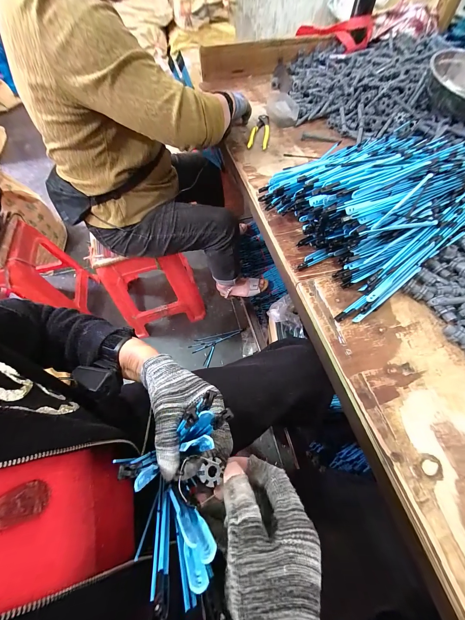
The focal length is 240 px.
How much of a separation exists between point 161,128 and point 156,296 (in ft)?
3.325

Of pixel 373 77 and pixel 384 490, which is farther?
pixel 373 77

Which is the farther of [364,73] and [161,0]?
[161,0]

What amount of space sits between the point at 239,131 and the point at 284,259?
488 mm

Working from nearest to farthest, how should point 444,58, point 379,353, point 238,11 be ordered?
1. point 379,353
2. point 444,58
3. point 238,11

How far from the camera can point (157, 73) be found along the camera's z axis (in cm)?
39.3

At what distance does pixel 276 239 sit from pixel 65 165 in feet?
1.745

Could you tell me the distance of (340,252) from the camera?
0.400 meters

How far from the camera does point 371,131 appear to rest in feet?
2.054

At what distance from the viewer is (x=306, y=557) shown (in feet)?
0.493

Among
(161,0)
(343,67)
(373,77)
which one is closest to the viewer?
(373,77)

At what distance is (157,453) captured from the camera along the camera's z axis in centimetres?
20.3

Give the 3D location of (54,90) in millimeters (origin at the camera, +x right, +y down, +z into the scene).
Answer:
(-316, -388, 417)

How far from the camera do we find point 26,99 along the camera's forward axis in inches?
18.12

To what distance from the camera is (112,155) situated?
0.566 m

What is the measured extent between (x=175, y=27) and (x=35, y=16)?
5.883ft

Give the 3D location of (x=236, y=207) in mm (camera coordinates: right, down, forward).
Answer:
(20, -595, 1364)

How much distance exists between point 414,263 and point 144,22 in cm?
218.6

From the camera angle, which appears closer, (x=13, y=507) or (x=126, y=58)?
(x=13, y=507)

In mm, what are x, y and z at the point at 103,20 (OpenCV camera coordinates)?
(-197, -443, 360)

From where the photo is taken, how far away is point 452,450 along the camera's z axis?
0.271 metres

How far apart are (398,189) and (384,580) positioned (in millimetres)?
519

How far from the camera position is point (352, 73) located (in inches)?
27.51
